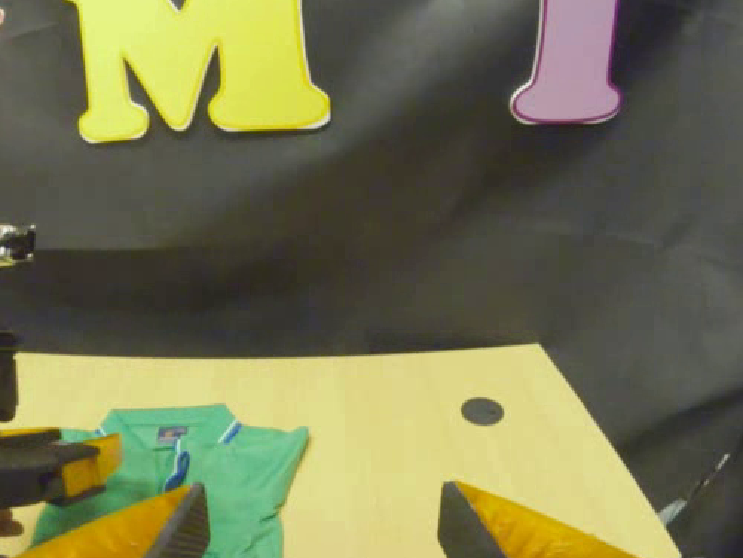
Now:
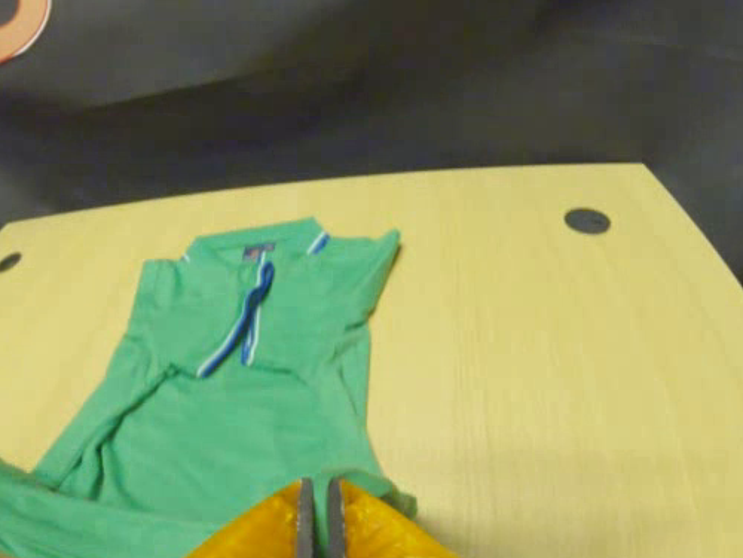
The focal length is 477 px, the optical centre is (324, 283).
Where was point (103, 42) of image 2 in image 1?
[29, 182]
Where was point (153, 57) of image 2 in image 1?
[77, 209]
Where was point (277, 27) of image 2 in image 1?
[202, 200]
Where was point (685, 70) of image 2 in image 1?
[592, 253]
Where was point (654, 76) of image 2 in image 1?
[561, 261]
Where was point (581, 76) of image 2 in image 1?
[489, 264]
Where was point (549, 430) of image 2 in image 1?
out of view
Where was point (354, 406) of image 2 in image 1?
out of view
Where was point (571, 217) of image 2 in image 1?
[467, 407]
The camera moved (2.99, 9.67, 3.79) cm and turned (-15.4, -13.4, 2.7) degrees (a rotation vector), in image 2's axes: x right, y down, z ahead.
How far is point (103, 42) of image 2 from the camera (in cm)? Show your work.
Same point in image 1: (29, 182)
Lens distortion: too large to triangulate
Depth ≈ 57.1 cm
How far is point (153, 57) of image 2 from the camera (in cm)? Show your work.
Same point in image 1: (77, 209)
Lens distortion: too large to triangulate
Depth ≈ 58.4 cm
